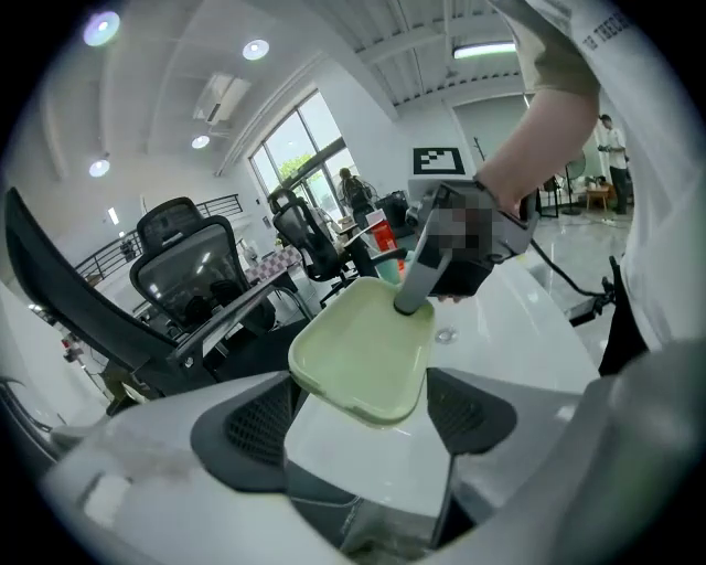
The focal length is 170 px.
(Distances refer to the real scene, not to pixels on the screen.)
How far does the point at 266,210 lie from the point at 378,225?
19.440 feet

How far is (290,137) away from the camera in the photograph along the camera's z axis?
3.57 metres

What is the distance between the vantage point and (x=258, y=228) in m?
5.40

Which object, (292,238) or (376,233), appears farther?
(292,238)

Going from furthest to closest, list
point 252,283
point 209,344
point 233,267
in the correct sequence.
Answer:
point 252,283 → point 233,267 → point 209,344

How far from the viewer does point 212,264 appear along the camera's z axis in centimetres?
61.4

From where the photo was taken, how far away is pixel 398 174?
10.201 feet

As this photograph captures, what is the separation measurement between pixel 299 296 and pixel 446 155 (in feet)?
1.49

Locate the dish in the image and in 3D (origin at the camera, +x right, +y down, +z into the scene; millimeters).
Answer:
(364,351), at (5, 46, 113)

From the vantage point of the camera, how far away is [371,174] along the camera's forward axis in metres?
3.28

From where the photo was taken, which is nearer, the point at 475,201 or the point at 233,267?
the point at 475,201

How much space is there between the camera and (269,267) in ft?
6.64

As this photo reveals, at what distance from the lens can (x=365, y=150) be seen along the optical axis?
3.02 meters

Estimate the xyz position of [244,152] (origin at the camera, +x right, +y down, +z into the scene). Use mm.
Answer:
(-3689, -4365, 3909)

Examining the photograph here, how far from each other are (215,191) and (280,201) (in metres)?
5.81

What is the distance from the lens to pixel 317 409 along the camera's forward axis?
0.702 feet

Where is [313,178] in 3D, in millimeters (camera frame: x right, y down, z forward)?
(-1228, -3035, 4079)

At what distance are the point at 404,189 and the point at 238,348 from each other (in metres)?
3.86
